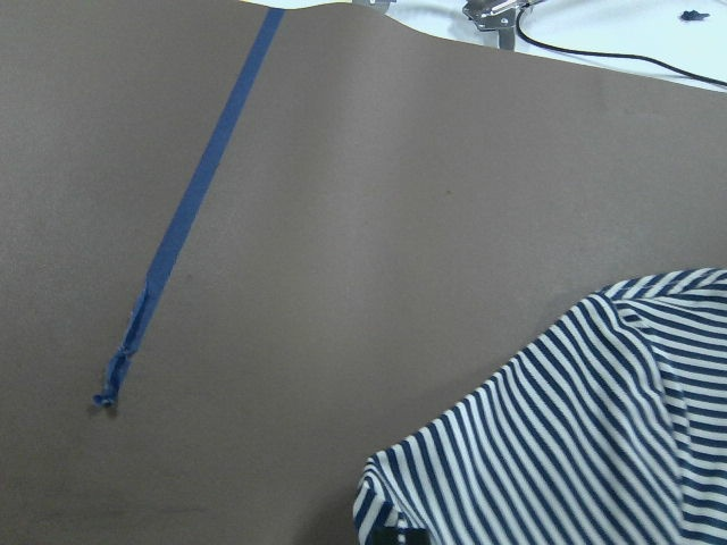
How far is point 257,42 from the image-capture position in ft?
1.02

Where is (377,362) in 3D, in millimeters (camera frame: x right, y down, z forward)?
(6, 37, 222)

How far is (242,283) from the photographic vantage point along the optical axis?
0.772ft

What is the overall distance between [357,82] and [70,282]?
18.1 centimetres

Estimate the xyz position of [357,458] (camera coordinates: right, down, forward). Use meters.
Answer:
(-0.003, 0.070, 0.203)

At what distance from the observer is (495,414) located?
8.21 inches

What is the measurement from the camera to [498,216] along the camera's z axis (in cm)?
26.2

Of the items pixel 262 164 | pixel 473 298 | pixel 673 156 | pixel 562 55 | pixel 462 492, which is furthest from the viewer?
pixel 562 55

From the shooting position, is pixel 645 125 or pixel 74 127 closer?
pixel 74 127

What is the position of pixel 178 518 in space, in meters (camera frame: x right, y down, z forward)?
(-0.066, 0.087, 0.189)

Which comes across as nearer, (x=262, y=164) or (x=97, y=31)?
(x=262, y=164)

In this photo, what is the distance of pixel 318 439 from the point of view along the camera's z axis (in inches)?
8.07

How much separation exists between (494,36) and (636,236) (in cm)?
29.1

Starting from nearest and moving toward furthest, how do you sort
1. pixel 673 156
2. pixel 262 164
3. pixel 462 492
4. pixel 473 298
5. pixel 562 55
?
pixel 462 492, pixel 473 298, pixel 262 164, pixel 673 156, pixel 562 55

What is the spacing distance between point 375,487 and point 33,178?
0.707 feet

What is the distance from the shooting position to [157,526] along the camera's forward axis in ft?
0.61

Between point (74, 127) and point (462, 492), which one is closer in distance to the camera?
point (462, 492)

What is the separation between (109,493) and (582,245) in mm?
229

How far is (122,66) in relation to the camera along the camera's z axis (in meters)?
0.29

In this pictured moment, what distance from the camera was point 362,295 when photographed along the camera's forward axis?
236 millimetres

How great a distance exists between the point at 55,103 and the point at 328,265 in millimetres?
174

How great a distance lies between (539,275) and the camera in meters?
0.25

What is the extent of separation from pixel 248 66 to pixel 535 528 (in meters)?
0.27
